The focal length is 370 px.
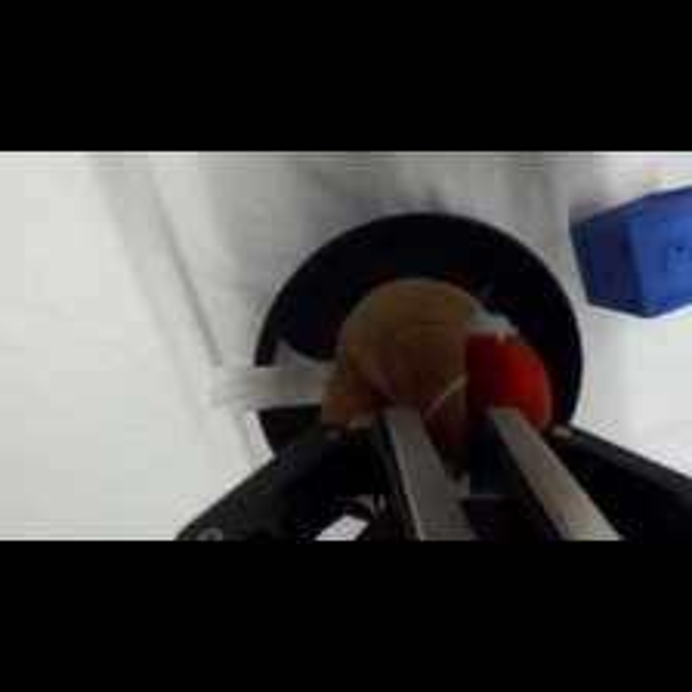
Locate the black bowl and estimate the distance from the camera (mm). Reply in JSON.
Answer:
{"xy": [310, 310], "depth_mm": 212}

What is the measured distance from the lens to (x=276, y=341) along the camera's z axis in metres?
0.199

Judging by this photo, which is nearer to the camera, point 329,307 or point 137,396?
point 329,307

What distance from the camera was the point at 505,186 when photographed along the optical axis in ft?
0.750

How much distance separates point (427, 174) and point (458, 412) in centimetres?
16.7

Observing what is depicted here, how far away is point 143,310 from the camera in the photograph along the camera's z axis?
0.811ft

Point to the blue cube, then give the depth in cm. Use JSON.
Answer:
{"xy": [637, 251], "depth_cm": 19.1}

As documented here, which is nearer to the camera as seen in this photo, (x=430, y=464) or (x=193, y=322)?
(x=430, y=464)

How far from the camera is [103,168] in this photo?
22.5 cm

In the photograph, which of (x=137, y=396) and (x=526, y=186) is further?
(x=137, y=396)

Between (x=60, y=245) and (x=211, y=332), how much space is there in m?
0.107

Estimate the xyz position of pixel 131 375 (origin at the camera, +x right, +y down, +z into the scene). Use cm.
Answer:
(-15.0, 1.7, 25.9)

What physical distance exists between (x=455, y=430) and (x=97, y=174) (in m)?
0.252

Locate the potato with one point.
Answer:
[409,347]

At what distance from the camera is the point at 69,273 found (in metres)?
0.241

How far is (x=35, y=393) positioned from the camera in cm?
26.2

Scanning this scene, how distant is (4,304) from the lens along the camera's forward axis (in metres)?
0.246

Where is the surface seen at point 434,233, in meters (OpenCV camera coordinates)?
(0.044, -0.060, 0.191)

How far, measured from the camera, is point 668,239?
19.1cm

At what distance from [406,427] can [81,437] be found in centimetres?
27.0
